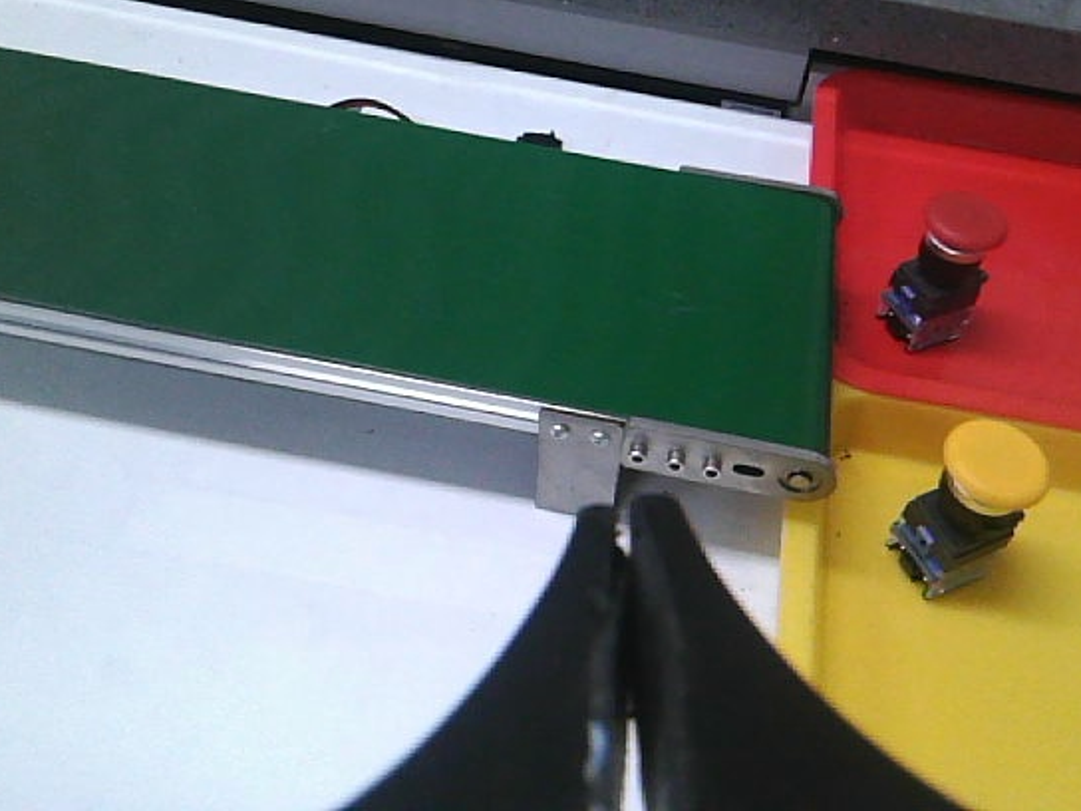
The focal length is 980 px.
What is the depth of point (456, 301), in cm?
40.0
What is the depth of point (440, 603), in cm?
38.6
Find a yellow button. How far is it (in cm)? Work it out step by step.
Position in the image: (998, 468)
Edges: (944, 467), (1048, 467)
Size in pixels = 1048 - 944 = 104 px
True size ~ 3.7 cm
Depth = focal length * true size / size in pixels = 980 * 3.7 / 104 = 34.9 cm
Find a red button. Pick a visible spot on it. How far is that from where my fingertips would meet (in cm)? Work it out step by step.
Where the fingertips would meet: pixel (644, 579), depth ~ 11.7 cm
Red button: pixel (964, 219), depth ~ 44.6 cm
Forward = object depth - fingertip depth = 44.6 - 11.7 = 32.9 cm
Right of the fingertips ~ 15.4 cm
Down from the fingertips ~ -7.3 cm
Straight-line distance = sqrt(forward**2 + right**2 + down**2) = sqrt(32.9**2 + 15.4**2 + (-7.3)**2) = 37.1 cm
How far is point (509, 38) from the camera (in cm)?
62.1
